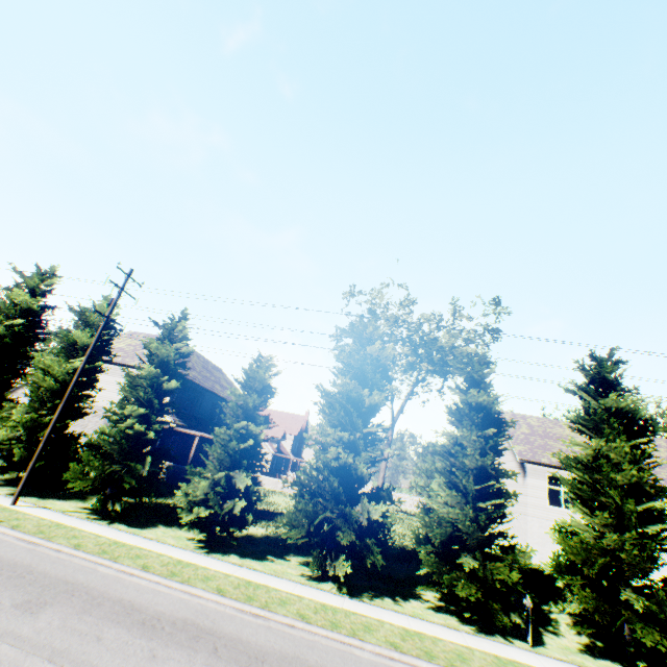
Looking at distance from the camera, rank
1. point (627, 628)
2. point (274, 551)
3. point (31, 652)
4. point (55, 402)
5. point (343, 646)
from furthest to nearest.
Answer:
1. point (55, 402)
2. point (274, 551)
3. point (627, 628)
4. point (343, 646)
5. point (31, 652)

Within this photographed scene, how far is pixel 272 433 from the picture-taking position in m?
52.4

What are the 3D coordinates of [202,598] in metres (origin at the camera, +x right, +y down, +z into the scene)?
(-3.84, 7.78, 9.78)

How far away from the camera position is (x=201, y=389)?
29062 mm

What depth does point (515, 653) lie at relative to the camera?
34.3 feet

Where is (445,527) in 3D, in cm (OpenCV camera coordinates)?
(452, 785, 1347)

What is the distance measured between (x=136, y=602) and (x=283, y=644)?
4010mm

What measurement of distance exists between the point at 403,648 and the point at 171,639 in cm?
611

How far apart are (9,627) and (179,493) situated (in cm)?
868

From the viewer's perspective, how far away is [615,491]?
41.5ft

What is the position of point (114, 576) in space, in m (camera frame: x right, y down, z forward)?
(-6.53, 7.24, 9.92)

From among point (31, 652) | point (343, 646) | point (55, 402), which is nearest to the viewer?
point (31, 652)

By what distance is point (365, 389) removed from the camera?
15.3m

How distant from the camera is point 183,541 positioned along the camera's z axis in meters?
14.7

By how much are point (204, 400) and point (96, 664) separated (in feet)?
80.7

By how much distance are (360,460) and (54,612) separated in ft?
33.2

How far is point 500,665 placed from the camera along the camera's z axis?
9461mm

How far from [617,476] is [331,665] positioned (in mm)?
12142

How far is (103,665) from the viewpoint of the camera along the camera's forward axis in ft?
20.5

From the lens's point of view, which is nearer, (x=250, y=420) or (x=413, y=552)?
(x=250, y=420)

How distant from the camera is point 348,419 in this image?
15.0 metres

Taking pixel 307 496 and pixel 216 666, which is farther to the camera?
pixel 307 496

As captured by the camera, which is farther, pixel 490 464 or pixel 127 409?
pixel 127 409
